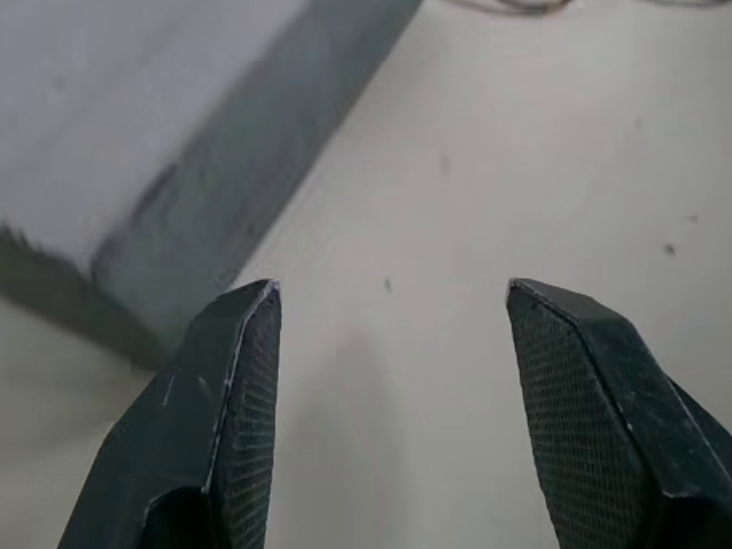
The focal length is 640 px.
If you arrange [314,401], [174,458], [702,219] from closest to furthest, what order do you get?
[174,458]
[314,401]
[702,219]

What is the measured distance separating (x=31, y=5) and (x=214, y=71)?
0.189ft

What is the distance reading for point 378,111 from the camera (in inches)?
6.78

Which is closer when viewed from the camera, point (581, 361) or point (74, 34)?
point (581, 361)

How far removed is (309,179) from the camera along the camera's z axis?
158 millimetres

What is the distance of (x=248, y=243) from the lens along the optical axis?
0.454ft

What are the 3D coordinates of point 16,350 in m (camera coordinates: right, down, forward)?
(-0.071, 0.015, 0.127)

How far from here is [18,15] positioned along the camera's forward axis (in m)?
0.173

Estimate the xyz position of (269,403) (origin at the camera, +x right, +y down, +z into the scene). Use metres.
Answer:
(-0.016, 0.021, 0.103)

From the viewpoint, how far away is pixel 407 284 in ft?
0.472

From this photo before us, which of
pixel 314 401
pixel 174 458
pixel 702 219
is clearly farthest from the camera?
pixel 702 219

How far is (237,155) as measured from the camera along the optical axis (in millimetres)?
130

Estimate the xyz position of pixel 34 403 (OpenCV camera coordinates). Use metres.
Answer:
(-0.064, 0.025, 0.121)

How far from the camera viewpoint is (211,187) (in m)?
0.124

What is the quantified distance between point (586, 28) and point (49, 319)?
17.5 cm

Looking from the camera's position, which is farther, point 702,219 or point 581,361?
point 702,219

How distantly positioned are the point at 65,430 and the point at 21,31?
121 millimetres

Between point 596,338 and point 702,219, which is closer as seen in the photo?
point 596,338

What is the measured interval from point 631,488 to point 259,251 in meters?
0.099

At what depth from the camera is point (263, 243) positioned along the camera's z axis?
0.146 metres

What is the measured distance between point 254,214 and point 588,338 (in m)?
0.081

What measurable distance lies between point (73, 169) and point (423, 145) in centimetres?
8.9

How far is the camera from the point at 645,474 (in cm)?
6.3
